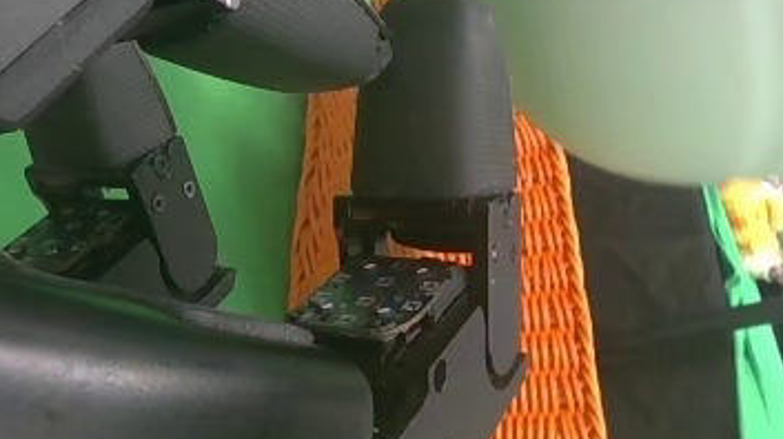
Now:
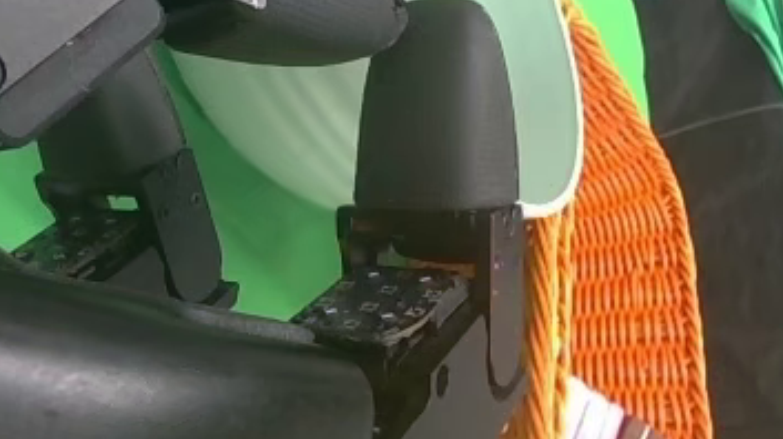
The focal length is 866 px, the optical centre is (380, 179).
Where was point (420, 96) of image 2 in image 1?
moved
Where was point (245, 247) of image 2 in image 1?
hidden
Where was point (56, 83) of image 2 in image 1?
on the gripper
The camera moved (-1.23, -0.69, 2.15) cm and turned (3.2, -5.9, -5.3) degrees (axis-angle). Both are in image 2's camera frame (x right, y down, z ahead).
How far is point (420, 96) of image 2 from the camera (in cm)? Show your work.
Same point in image 1: it moved, so can't triangulate
Depth ≈ 12.1 cm
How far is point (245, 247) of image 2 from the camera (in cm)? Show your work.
Same point in image 1: hidden, so can't triangulate
Depth ≈ 30.5 cm
